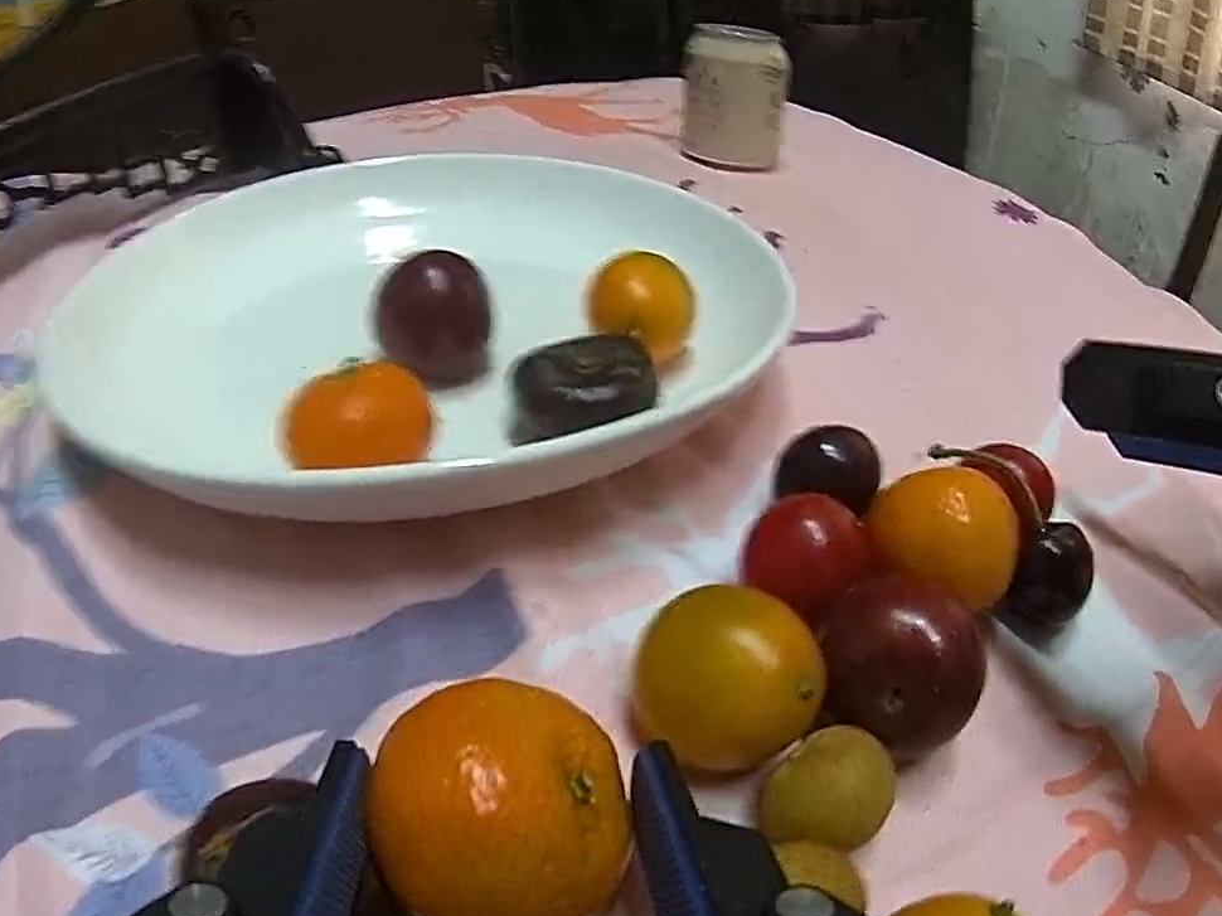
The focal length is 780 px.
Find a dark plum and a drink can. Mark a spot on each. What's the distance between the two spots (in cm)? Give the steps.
Dark plum: at (436, 318), depth ≈ 21.7 cm
Drink can: at (735, 97), depth ≈ 38.6 cm
Difference in the image plane ≈ 25.9 cm
Depth difference = 38.6 − 21.7 = 16.9 cm
Total distance = √(difference in the image plane² + depth difference²) = √(25.9² + 16.9²) = 30.9 cm
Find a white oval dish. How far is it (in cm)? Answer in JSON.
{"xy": [197, 292], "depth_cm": 28.4}
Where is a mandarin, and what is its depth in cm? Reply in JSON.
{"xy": [499, 828], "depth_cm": 10.5}
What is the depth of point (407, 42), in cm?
95.1
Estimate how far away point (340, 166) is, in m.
0.329
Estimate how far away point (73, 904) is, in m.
0.127
